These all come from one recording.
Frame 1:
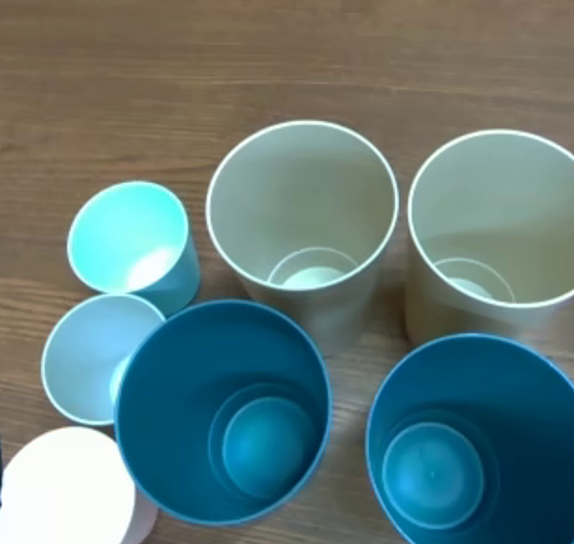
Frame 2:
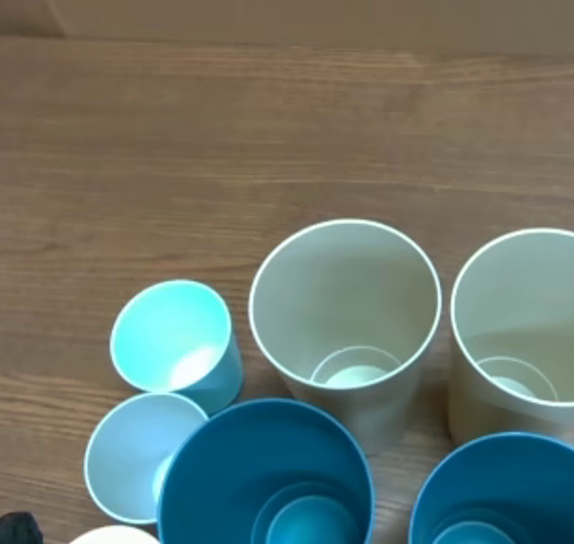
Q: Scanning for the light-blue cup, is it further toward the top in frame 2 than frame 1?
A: no
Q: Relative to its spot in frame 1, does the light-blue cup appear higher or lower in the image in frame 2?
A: lower
